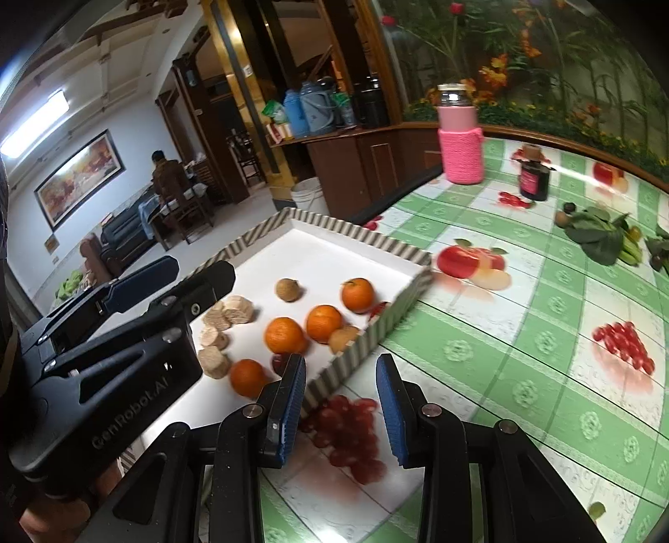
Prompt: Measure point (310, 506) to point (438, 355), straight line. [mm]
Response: 150 mm.

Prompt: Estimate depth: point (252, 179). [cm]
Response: 387.3 cm.

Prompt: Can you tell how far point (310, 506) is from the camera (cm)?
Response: 13.0 cm.

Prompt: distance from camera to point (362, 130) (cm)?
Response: 122.2 cm.

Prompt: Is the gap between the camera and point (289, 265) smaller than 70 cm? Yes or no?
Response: Yes.

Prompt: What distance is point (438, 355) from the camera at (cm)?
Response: 19.1 cm.

